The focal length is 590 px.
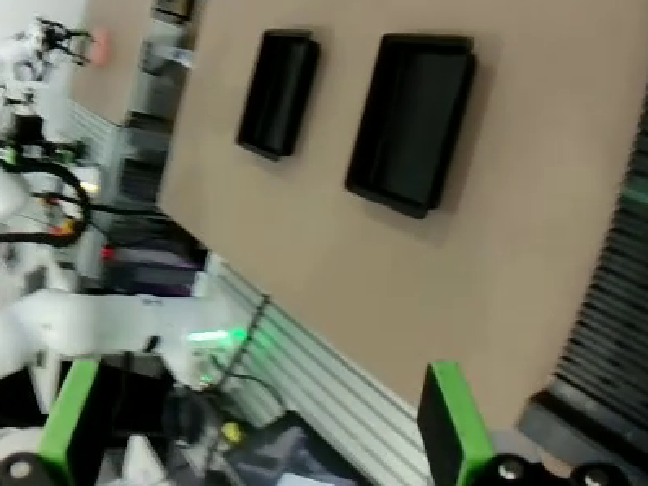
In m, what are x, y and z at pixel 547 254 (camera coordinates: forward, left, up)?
(0.498, -0.201, -0.012)

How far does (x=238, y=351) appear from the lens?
1.095 m

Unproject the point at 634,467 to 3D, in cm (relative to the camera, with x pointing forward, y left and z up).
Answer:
(36.9, -23.3, -16.7)

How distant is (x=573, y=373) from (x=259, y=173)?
1.907 feet

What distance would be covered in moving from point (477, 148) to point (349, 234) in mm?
207

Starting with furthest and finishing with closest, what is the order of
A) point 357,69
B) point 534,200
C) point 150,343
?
point 150,343, point 357,69, point 534,200

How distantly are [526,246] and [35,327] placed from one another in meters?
0.804

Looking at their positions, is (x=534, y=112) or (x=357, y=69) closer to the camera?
(x=534, y=112)

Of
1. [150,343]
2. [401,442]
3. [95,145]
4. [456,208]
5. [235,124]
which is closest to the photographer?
[456,208]

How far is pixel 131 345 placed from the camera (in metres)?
1.038

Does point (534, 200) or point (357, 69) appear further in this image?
point (357, 69)

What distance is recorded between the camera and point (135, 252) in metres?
2.502

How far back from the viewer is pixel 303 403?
3.152 feet

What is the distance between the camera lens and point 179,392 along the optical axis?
1.255 meters

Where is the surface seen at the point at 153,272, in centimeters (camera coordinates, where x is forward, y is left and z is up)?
(231.5, 69.4, -12.5)

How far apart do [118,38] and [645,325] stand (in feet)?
7.201

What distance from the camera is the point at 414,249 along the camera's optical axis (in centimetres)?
62.8

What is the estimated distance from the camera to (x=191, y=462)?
1.216 meters

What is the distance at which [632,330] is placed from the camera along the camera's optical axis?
0.407 metres

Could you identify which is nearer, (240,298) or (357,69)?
(357,69)

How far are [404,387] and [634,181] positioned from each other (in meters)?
0.325

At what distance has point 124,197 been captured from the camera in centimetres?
212.4

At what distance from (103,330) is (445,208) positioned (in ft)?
2.167
